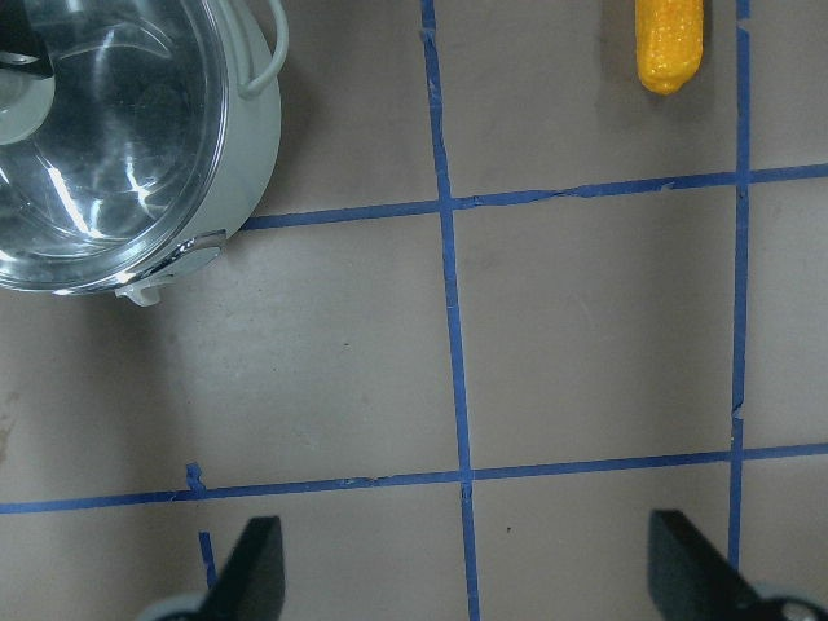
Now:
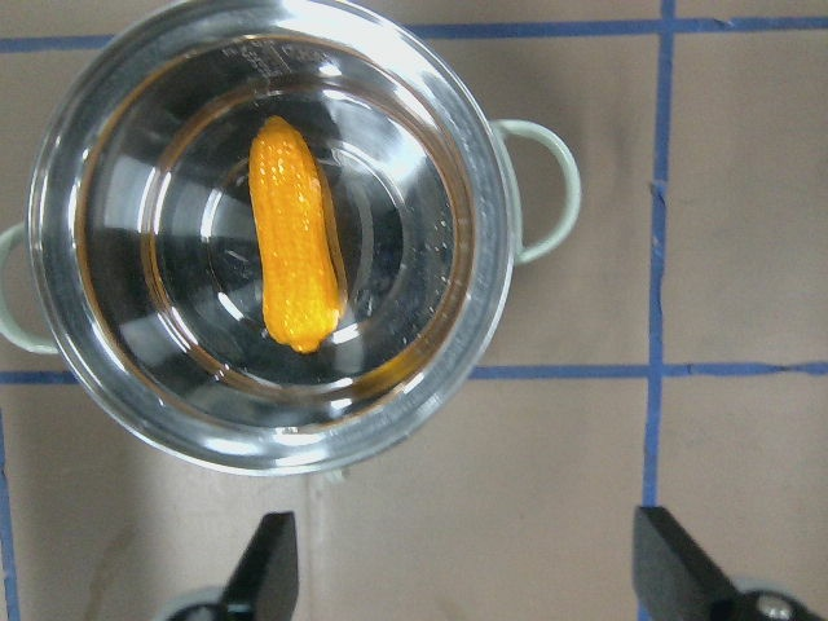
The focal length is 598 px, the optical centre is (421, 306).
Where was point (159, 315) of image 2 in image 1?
out of view
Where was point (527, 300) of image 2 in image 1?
[325, 152]
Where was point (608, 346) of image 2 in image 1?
[402, 186]
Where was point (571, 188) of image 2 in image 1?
[277, 23]
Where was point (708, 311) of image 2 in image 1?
[485, 146]
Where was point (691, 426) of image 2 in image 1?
[482, 252]
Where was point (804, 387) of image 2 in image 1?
[578, 208]
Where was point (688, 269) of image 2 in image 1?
[464, 110]
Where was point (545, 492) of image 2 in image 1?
[364, 321]
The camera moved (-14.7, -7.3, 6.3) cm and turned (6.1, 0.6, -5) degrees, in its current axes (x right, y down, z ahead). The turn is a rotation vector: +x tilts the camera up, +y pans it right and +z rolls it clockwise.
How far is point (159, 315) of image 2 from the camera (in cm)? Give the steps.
Match in image 1: out of view, so can't triangulate
Depth by eye ≈ 34.4 cm
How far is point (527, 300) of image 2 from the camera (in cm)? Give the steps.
Match in image 1: (325, 152)
Lens distortion: small
With the camera's turn undone = (325, 152) rotated by (-6.1, -0.6, 5) degrees = (332, 210)
Shift in x = 332 - 527 = -195 px
Pixels from centre = 332 - 421 = -89 px
Depth = (focal length × move right - pixels from centre × move ahead) / shift = (598 × (-14.7) - (-89) × 6.3) / (-195) = (-8790.6 - (-560.7)) / (-195) = -8229.9 / (-195) = 42.2 cm
